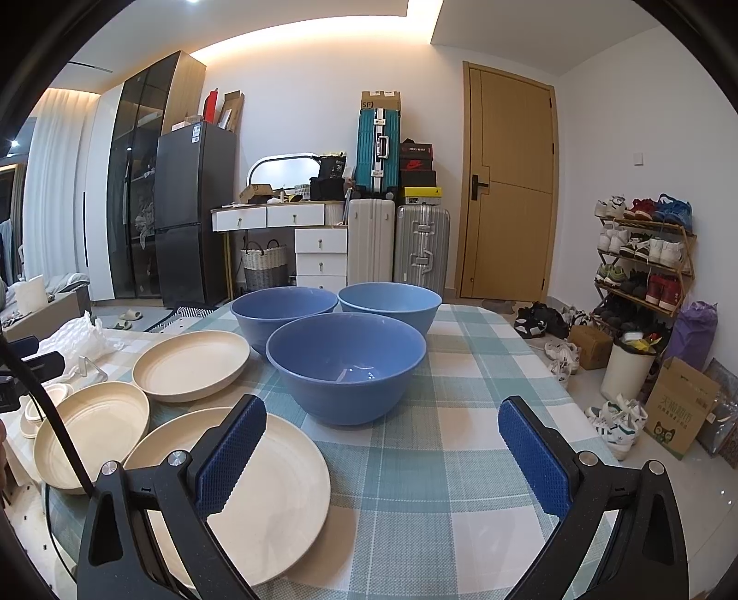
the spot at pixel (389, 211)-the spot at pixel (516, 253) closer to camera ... spot at pixel (389, 211)
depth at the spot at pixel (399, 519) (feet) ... 0.6
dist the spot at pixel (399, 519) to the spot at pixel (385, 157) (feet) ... 6.9
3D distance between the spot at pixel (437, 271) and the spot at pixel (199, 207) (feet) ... 6.2
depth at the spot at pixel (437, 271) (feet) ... 6.3
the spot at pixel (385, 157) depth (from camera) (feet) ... 6.0
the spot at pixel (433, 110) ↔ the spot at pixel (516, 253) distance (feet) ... 5.0
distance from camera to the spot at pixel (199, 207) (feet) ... 5.7
